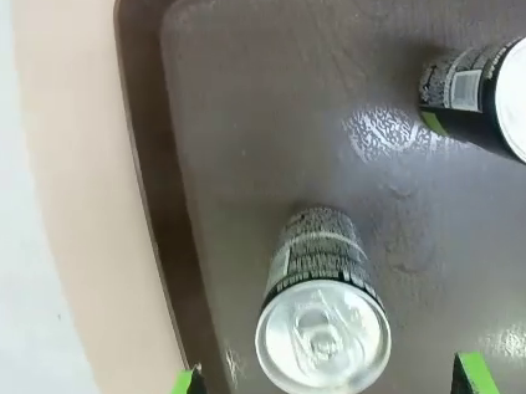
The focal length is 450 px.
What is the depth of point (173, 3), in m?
0.22
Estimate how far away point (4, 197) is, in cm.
26.0
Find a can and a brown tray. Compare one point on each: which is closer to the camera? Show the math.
Can: at (323, 334), depth ~ 16.8 cm
Brown tray: at (270, 73), depth ~ 24.1 cm
Comparison: 16.8 < 24.1
Closer: can
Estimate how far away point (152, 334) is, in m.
0.30
